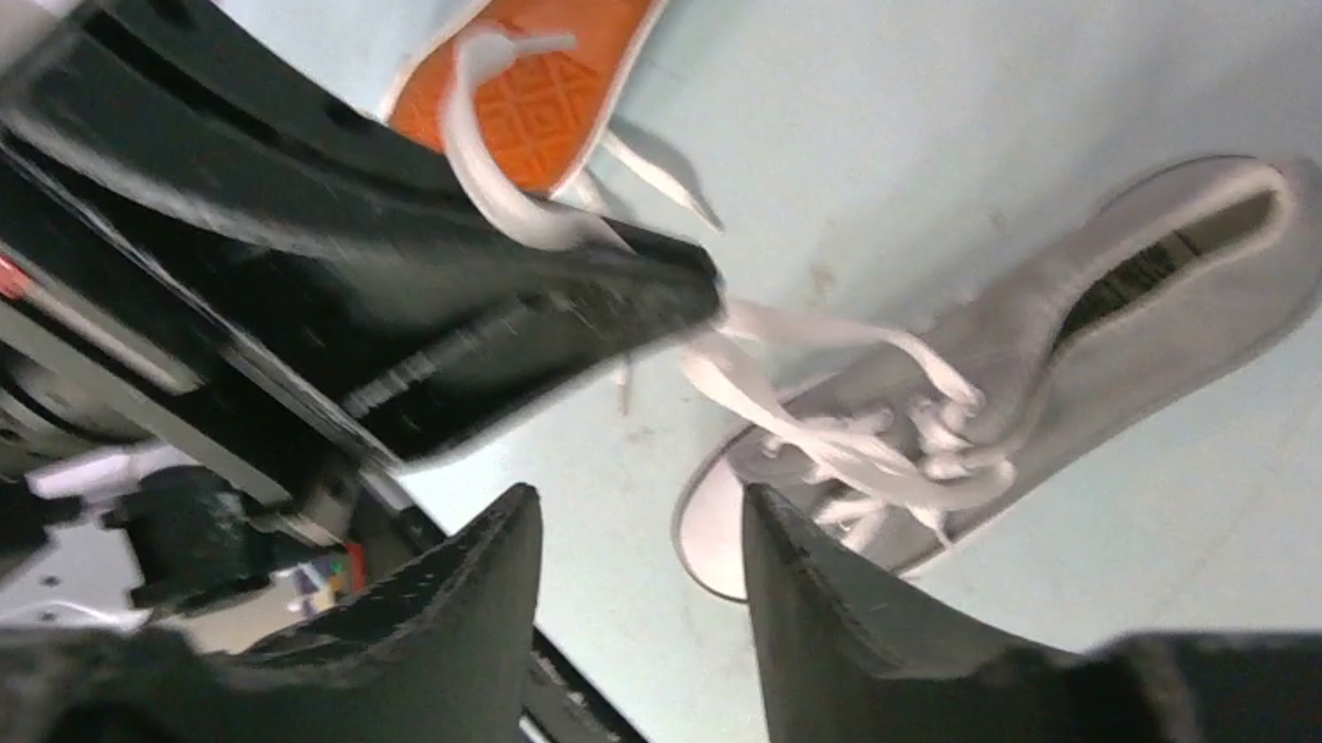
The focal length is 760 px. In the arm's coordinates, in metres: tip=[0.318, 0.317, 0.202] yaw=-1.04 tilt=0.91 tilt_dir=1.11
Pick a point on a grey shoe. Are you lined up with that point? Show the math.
Grey shoe: at (1155, 298)
Spot straight below the gripper: (875, 402)
Offset right in the picture ≈ 0.077 m
Offset up in the picture ≈ 0.035 m
Picture right, in the arm's axes = (cos(yaw), sin(yaw)) = (cos(-1.04), sin(-1.04)) = (0.506, -0.862)
Picture up, in the arm's axes = (-sin(yaw), cos(yaw)) = (0.862, 0.506)
Move = offset right * picture right + offset up * picture up = 0.077 * (0.506, -0.862) + 0.035 * (0.862, 0.506) = (0.069, -0.049) m
Target = tip + move = (0.318, 0.317) + (0.069, -0.049) = (0.387, 0.268) m
Distance to move = sqrt(0.069^2 + (-0.049)^2) = 0.085 m
Lined up (within 0.02 m)? 0.085 >= 0.02, so no
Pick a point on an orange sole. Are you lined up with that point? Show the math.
Orange sole: at (539, 104)
Spot straight below the gripper: (875, 402)
Offset right in the picture ≈ -0.163 m
Offset up in the picture ≈ 0.121 m
Picture right, in the arm's axes = (cos(yaw), sin(yaw)) = (cos(-1.04), sin(-1.04)) = (0.506, -0.862)
Picture up, in the arm's axes = (-sin(yaw), cos(yaw)) = (0.862, 0.506)
Move = offset right * picture right + offset up * picture up = -0.163 * (0.506, -0.862) + 0.121 * (0.862, 0.506) = (0.022, 0.202) m
Target = tip + move = (0.318, 0.317) + (0.022, 0.202) = (0.340, 0.519) m
Distance to move = sqrt(0.022^2 + 0.202^2) = 0.203 m
Lined up (within 0.02 m)? 0.203 >= 0.02, so no
